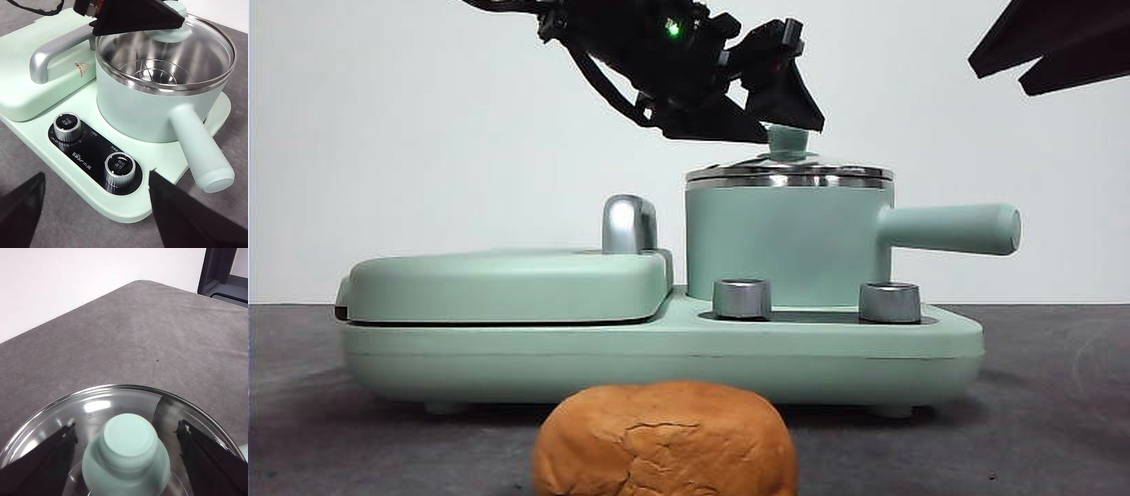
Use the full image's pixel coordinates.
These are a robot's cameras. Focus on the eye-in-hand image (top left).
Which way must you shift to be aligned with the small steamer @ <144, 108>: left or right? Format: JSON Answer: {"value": "right"}
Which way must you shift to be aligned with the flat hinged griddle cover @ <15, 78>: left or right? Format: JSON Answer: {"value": "left"}
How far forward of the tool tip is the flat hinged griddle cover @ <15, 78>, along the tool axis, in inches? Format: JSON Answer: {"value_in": 8.5}
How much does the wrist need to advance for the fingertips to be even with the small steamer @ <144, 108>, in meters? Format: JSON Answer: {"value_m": 0.134}
